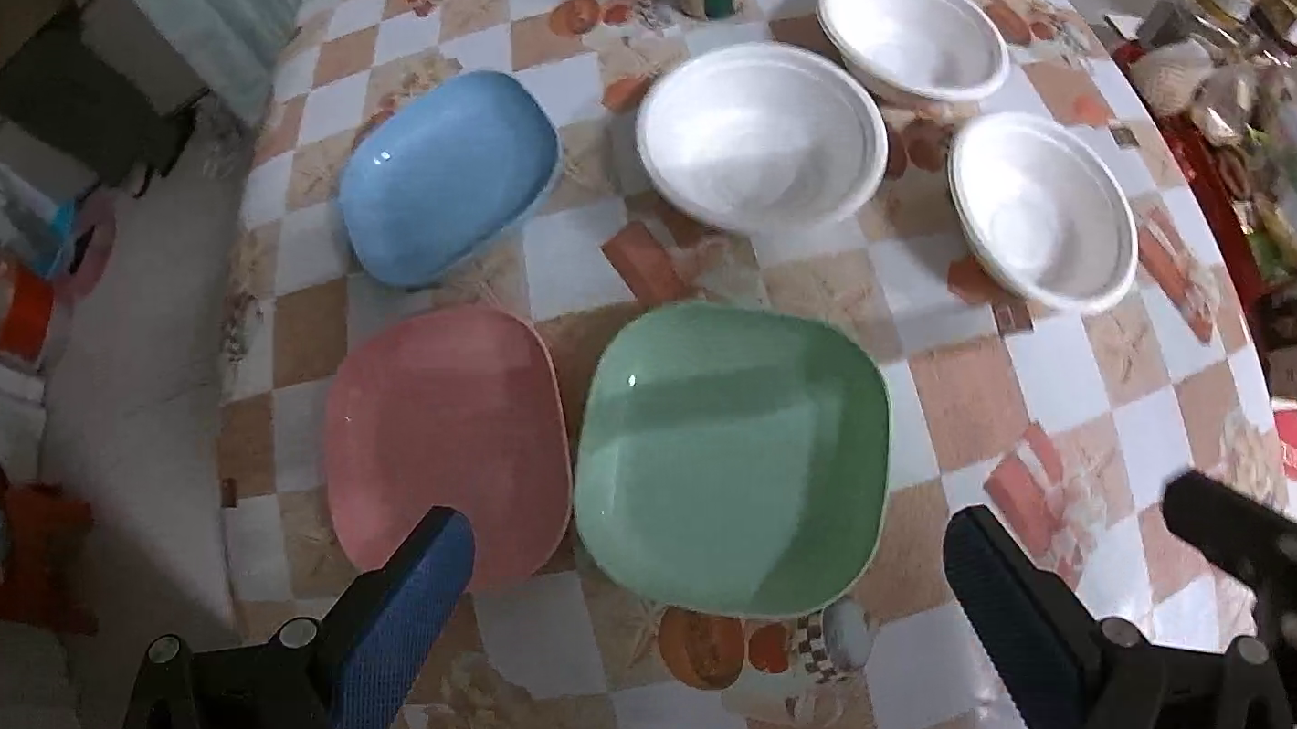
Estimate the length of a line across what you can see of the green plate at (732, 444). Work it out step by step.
Physical span ≈ 14.5 cm
Edges: (579, 442), (886, 481)
Span in the image = √((886 - 579)² + (481 - 442)²) = 309 px
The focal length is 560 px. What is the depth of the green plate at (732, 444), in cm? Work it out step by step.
Distance = focal length · physical span / span in the image = 560 · 14.5 / 309 = 26.3 cm
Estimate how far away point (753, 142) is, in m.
0.318
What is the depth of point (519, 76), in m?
0.348
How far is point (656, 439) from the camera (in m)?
0.275
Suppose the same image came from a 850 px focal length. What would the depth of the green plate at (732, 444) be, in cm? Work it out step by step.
Distance = focal length · physical span / span in the image = 850 · 14.5 / 309 = 39.9 cm
